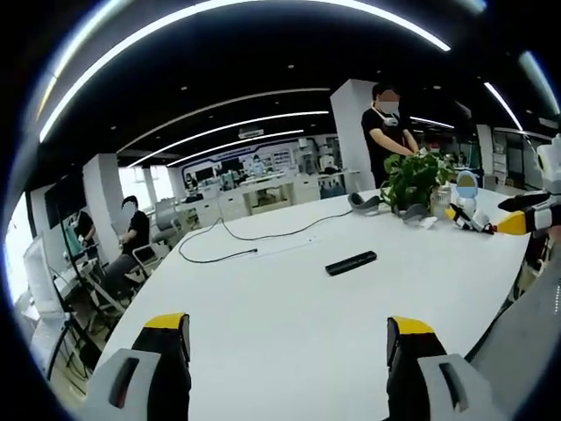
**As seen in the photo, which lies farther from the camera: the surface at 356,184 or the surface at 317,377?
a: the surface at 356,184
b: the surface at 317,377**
a

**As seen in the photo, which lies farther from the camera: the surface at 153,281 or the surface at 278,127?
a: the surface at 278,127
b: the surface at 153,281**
a

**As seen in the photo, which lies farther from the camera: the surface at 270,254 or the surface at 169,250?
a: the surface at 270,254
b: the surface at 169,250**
b

